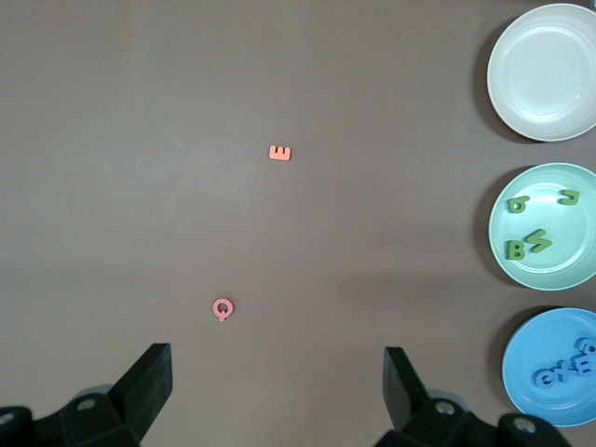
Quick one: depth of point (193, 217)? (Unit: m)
0.588 m
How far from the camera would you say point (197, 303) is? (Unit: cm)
60.1 cm
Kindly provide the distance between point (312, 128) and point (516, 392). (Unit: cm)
54.5 cm
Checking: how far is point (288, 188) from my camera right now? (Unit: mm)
580 mm
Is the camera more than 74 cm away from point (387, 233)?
No
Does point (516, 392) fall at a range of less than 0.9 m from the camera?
Yes
